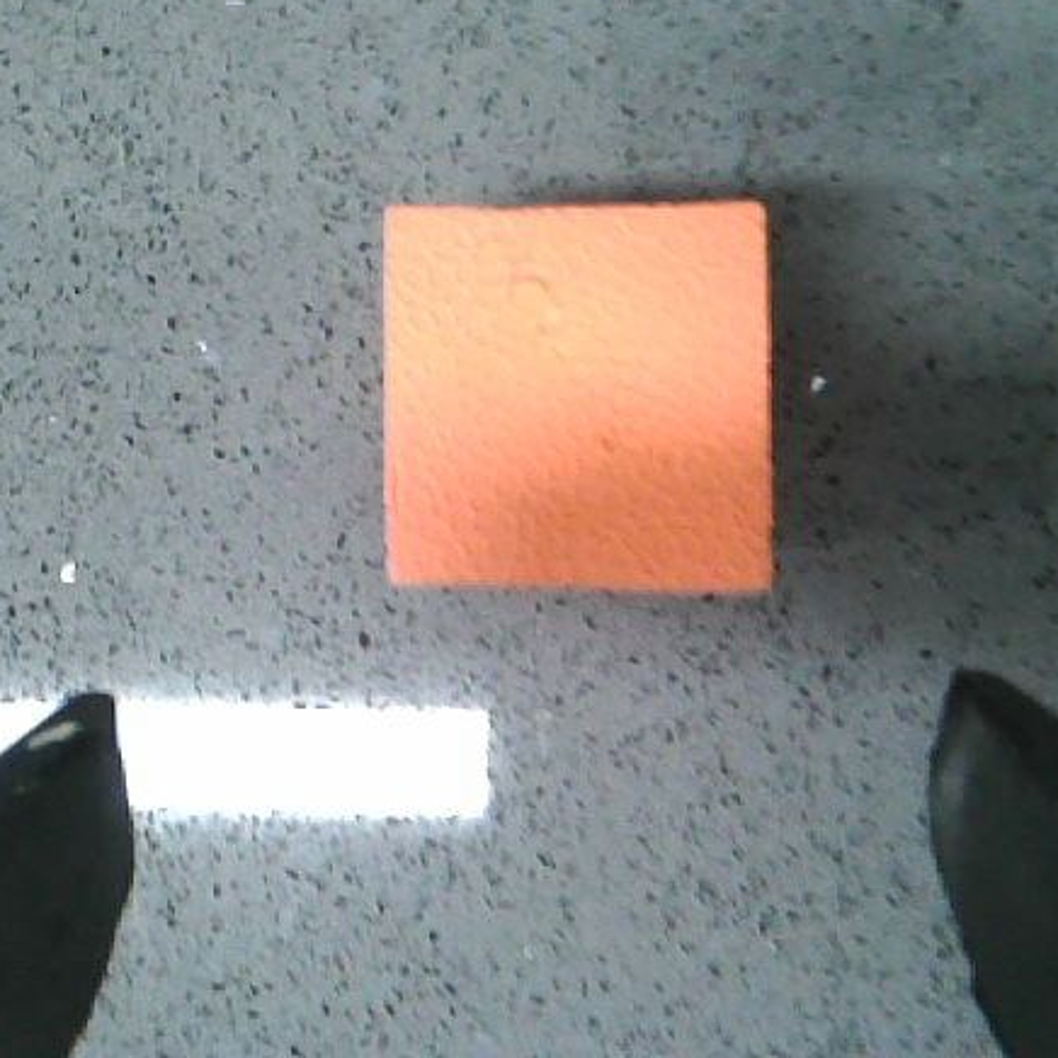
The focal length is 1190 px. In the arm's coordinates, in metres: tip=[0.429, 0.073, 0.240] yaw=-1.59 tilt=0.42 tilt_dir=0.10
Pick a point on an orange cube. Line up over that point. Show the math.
Orange cube: at (581, 408)
Going straight down, the gripper lands at: (590, 640)
Offset right in the picture ≈ 0.001 m
Offset up in the picture ≈ 0.042 m
Picture right, in the arm's axes = (cos(yaw), sin(yaw)) = (cos(-1.59), sin(-1.59)) = (-0.019, -1.000)
Picture up, in the arm's axes = (-sin(yaw), cos(yaw)) = (1.000, -0.019)
Move = offset right × picture right + offset up × picture up = 0.001 × (-0.019, -1.000) + 0.042 × (1.000, -0.019) = (0.042, -0.002) m
Target = tip + move = (0.429, 0.073) + (0.042, -0.002) = (0.471, 0.071) m
Length of the move = √(0.042² + (-0.002)²) = 0.042 m
Lined up before moving (within 0.02 m)? 0.042 ≥ 0.02, so no
